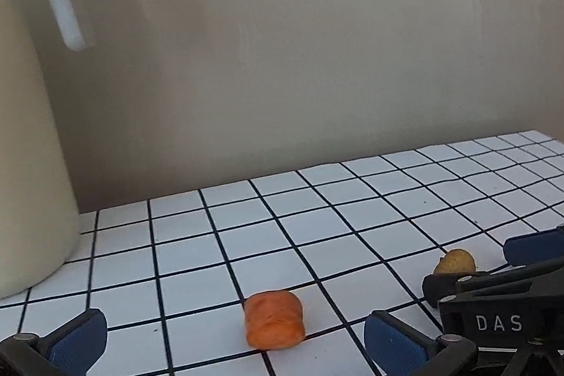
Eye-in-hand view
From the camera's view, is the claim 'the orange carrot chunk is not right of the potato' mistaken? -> No
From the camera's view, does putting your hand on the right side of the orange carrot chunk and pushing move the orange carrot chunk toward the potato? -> No
